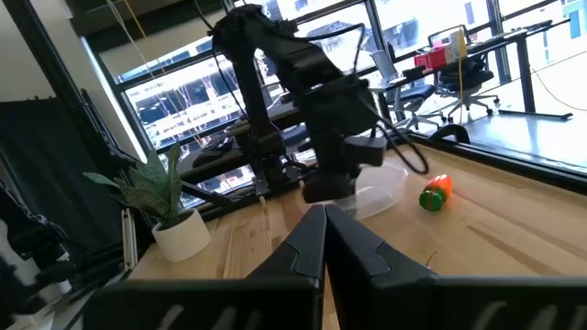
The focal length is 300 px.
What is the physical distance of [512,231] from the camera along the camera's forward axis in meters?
0.36

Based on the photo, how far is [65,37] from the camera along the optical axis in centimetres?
304.4

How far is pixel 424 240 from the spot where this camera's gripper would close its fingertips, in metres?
0.34

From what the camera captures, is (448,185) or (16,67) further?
(16,67)

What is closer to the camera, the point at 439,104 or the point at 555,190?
the point at 555,190

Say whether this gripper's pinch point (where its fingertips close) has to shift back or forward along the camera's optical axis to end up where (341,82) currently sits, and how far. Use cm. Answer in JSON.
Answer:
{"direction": "forward", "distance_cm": 32.6}

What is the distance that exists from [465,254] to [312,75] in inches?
12.42

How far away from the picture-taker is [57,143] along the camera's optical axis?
2.71 metres

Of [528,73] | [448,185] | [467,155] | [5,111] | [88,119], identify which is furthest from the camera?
[528,73]

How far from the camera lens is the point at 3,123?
245.1 cm

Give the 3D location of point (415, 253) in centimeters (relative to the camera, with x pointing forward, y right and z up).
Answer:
(38.5, 15.4, -11.2)

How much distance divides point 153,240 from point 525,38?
11.820 feet

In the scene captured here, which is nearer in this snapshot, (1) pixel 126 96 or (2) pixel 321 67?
(2) pixel 321 67

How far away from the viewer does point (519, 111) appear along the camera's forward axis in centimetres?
318.9

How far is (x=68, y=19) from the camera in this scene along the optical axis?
3020 millimetres

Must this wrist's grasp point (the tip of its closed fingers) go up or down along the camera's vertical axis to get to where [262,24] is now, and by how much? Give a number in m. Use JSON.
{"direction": "up", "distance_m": 0.271}

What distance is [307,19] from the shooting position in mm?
3412

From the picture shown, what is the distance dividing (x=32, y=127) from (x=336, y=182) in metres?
3.23

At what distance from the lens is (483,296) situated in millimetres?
35

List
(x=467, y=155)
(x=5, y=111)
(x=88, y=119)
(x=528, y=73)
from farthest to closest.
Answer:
(x=528, y=73) → (x=5, y=111) → (x=88, y=119) → (x=467, y=155)

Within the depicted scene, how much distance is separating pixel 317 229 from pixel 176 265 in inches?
24.31

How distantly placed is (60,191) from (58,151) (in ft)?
1.20

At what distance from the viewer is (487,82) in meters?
3.28

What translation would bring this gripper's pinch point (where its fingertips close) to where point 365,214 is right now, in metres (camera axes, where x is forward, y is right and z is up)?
(0.418, 0.111, -0.066)

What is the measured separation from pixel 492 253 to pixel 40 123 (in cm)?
345.0

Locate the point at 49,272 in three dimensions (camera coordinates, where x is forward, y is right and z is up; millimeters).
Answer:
(780, -654, -278)

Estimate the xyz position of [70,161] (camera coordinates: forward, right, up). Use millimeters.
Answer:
(2747, -2105, 51)
